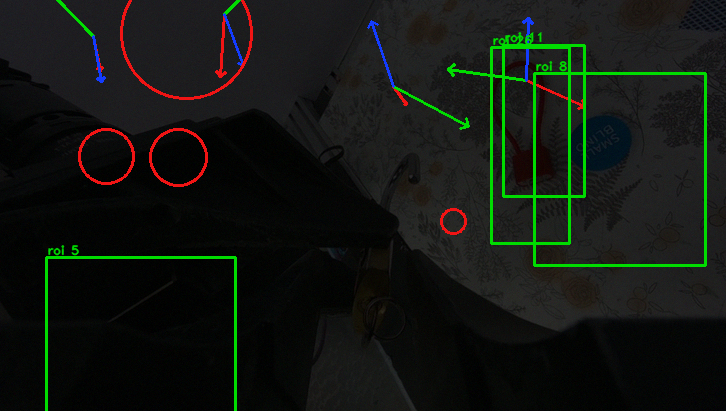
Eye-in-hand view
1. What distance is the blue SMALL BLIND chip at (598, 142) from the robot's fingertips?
11.2 in
